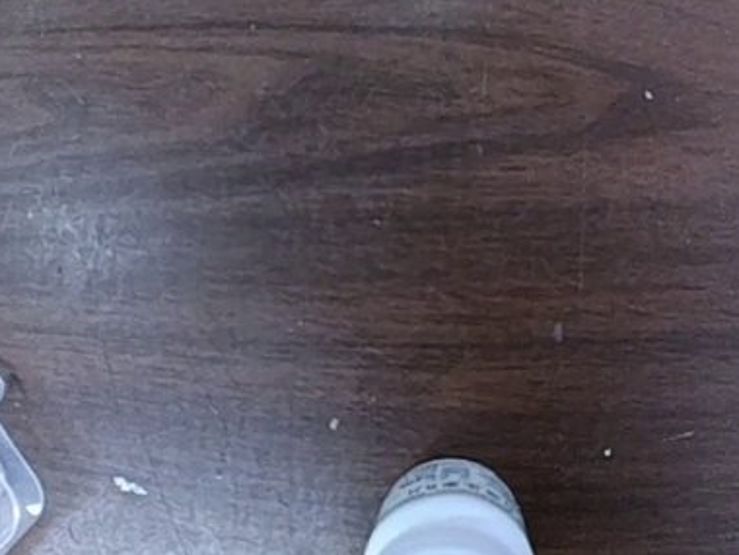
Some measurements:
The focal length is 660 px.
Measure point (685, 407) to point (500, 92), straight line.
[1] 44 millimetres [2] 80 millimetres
[2] 80 millimetres
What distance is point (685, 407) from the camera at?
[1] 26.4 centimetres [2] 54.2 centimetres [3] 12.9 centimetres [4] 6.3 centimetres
[3] 12.9 centimetres
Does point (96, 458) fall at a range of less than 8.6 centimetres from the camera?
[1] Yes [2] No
[2] No
